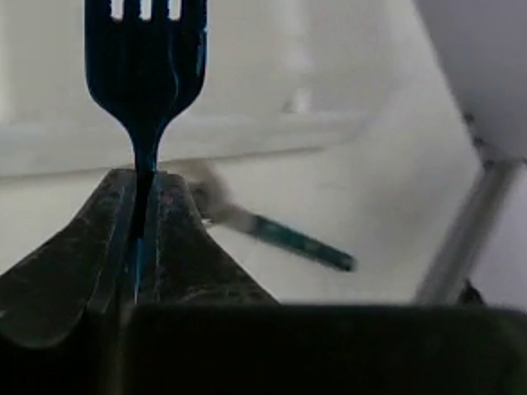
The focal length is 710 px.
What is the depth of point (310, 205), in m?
0.499
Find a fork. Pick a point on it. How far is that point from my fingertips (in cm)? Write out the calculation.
Where the fingertips would meet: pixel (146, 188), depth ≈ 14.9 cm
Fork: pixel (142, 61), depth ≈ 13.8 cm
Ahead = object depth − fingertip depth = 13.8 − 14.9 = -1.1 cm
Right of the fingertips ≈ 0.0 cm
Down from the fingertips ≈ -2.6 cm
Total distance = √(ahead² + right² + down²) = √((-1.1)² + 0.0² + (-2.6)²) = 2.8 cm
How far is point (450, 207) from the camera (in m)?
0.641
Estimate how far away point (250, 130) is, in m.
0.399
